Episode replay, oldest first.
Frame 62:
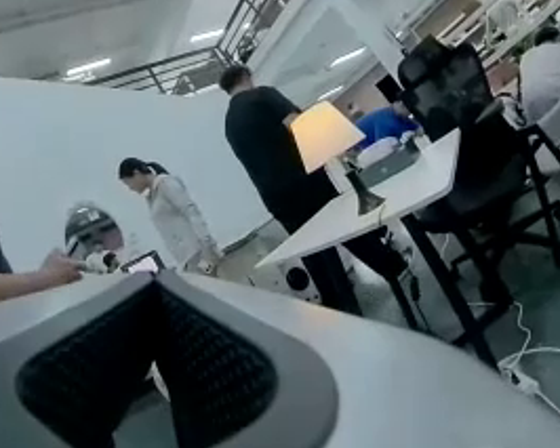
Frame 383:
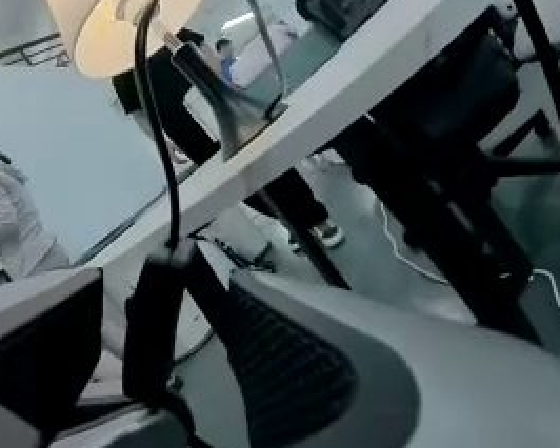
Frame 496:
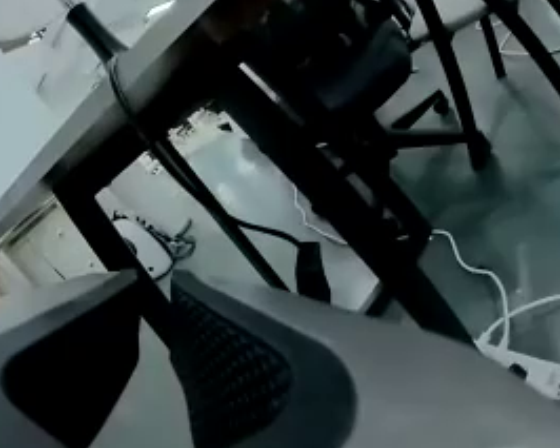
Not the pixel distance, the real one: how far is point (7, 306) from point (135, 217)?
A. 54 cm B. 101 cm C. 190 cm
C. 190 cm
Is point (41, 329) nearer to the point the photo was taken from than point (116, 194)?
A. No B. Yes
B. Yes
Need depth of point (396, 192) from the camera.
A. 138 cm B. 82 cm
B. 82 cm
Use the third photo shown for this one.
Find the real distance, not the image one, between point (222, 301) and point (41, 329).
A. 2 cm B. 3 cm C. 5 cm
C. 5 cm
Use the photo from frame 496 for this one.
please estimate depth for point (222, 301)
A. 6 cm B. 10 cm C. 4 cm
B. 10 cm
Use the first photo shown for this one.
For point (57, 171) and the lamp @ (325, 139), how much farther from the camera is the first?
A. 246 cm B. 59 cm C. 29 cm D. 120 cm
D. 120 cm
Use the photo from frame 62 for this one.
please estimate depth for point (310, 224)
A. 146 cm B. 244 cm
A. 146 cm
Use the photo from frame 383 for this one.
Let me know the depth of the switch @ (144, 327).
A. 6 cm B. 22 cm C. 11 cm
C. 11 cm
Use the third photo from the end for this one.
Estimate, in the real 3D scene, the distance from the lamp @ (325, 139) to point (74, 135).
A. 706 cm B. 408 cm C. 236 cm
C. 236 cm
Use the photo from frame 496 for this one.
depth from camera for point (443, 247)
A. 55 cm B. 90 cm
B. 90 cm
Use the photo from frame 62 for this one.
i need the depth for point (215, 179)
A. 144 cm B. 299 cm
B. 299 cm
